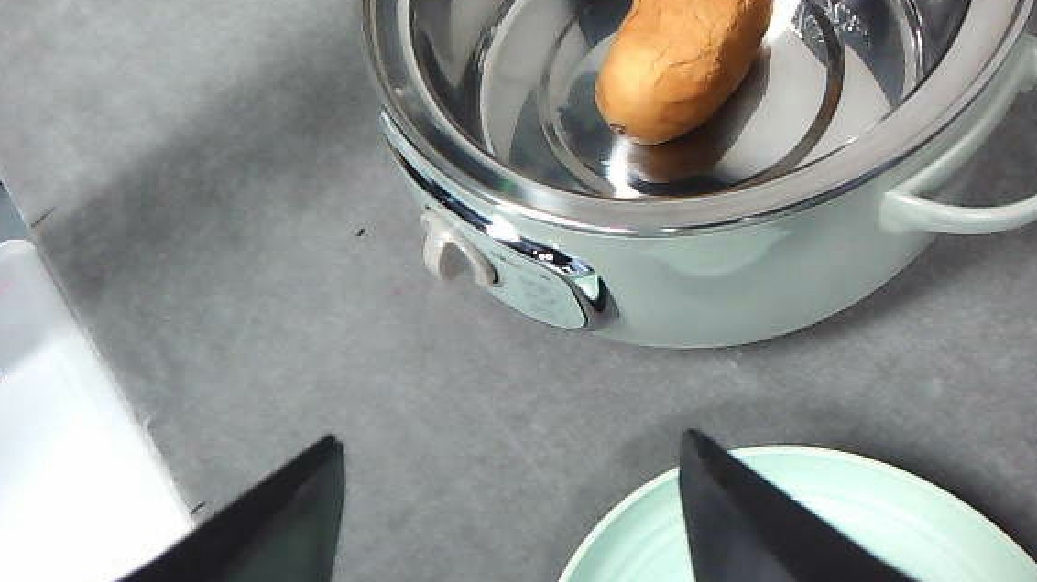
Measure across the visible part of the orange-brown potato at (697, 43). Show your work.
Real span ≈ 5.4 cm
Endpoints: (631, 11), (748, 69)
Span in the image = √((748 - 631)² + (69 - 11)²) = 131 px
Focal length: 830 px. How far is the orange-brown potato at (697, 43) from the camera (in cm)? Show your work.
Distance from the camera = focal length × real span / span in the image = 830 × 5.4 / 131 = 34.2 cm
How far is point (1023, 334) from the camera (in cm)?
34.4
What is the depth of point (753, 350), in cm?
36.8
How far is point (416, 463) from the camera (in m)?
0.387
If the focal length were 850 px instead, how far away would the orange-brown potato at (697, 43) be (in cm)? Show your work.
Distance from the camera = focal length × real span / span in the image = 850 × 5.4 / 131 = 35.0 cm
